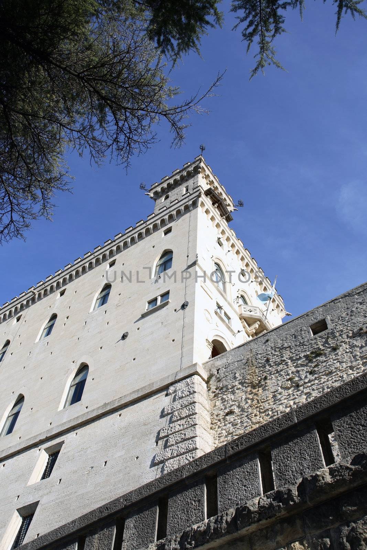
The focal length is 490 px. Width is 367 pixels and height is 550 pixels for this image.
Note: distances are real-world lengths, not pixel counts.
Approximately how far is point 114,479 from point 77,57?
9.78 m

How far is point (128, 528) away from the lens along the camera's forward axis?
683 cm

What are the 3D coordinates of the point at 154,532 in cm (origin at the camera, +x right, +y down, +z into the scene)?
(-38, 341, 648)

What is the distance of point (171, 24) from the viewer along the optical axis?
9.08 meters

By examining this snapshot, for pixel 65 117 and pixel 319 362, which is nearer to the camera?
pixel 65 117

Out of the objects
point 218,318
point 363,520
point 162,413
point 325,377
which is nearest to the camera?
point 363,520

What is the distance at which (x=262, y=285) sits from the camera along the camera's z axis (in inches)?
1038

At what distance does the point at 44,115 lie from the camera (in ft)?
30.4

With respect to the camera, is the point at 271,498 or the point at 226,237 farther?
the point at 226,237

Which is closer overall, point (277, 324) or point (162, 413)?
point (162, 413)

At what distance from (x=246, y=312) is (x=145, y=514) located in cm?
1429

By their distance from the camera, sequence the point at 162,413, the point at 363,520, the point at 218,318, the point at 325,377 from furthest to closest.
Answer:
the point at 218,318
the point at 162,413
the point at 325,377
the point at 363,520

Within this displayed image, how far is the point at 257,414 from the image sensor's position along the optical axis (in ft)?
38.1

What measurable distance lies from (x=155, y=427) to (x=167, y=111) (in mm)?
7949

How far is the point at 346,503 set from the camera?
5.08 meters

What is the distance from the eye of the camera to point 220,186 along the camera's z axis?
26703 mm

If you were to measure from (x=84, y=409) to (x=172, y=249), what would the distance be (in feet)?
24.5

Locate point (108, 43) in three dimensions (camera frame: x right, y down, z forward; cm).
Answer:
(-142, -439, 928)

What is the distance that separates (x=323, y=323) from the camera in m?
12.2

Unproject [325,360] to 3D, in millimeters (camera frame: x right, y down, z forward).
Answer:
(3288, 1981, 11297)

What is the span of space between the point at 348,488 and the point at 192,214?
17.0 metres

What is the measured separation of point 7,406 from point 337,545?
57.3ft

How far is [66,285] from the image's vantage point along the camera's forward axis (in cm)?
2494
